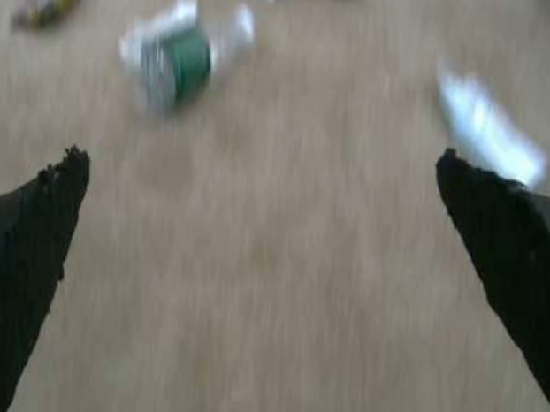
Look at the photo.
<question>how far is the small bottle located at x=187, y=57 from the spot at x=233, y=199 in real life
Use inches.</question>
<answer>Straight line: 4.9 inches.</answer>
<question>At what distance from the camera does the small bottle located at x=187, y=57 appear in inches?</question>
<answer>Roughly 17.3 inches from the viewpoint.</answer>
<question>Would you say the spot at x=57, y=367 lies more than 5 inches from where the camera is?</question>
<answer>yes</answer>
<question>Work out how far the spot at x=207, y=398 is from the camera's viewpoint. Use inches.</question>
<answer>Its depth is about 12.4 inches.</answer>
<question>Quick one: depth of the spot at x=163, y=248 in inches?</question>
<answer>Maybe 14.7 inches.</answer>
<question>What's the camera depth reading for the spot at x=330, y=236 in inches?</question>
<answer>About 16.2 inches from the camera.</answer>
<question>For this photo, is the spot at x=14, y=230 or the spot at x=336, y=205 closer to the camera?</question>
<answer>The spot at x=14, y=230 is nearer.</answer>
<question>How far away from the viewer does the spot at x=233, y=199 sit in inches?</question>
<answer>The depth is 16.5 inches.</answer>
